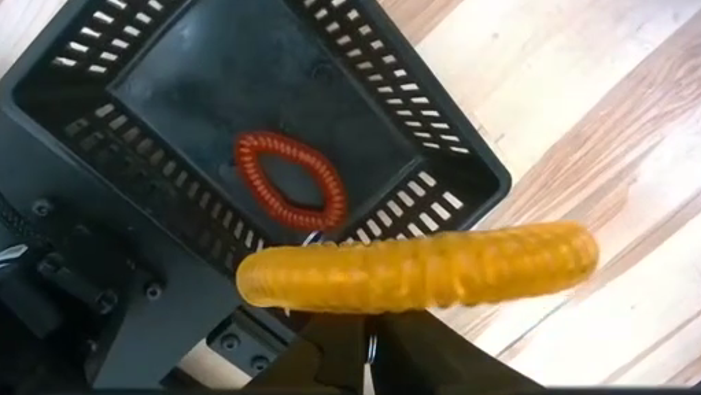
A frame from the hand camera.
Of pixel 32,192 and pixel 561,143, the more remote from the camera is pixel 561,143.
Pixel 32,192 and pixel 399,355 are 174 millimetres apart.
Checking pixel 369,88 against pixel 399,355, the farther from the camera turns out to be pixel 369,88.
